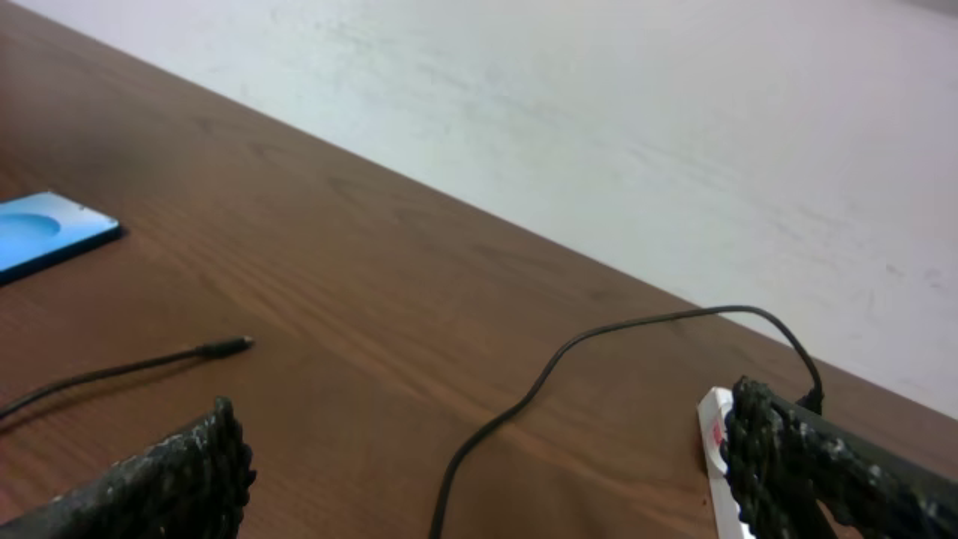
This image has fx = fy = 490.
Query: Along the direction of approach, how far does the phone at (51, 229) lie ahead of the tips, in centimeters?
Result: 24.8
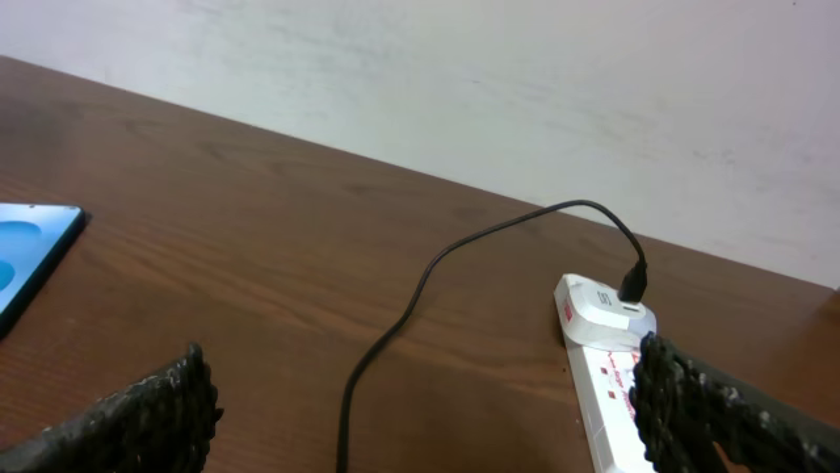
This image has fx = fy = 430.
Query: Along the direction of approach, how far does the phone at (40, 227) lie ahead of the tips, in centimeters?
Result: 22.9
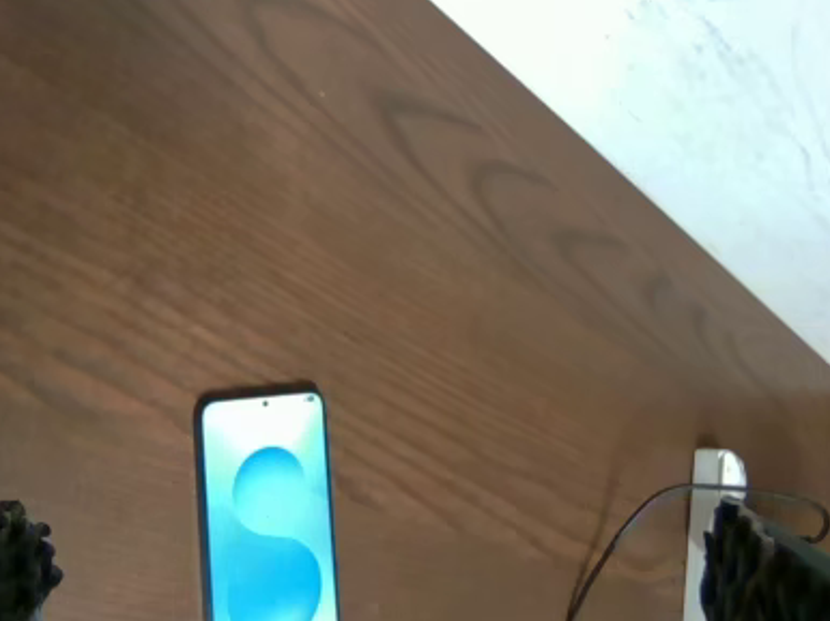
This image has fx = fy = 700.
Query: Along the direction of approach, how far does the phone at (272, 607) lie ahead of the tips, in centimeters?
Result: 18.0
